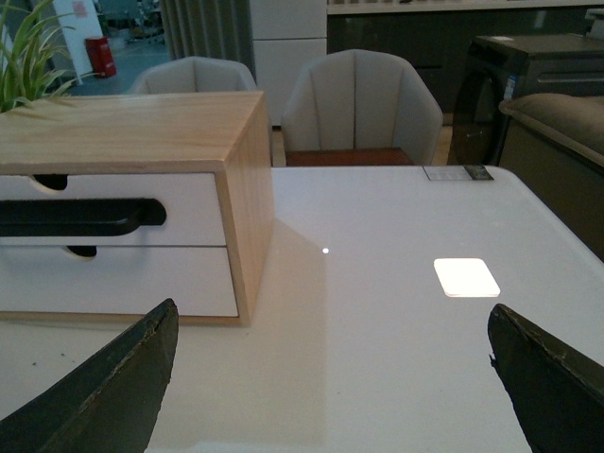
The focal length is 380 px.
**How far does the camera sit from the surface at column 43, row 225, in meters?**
0.341 m

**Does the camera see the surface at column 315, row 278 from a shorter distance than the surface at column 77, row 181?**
no

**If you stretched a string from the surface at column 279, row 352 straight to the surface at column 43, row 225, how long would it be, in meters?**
0.268 m

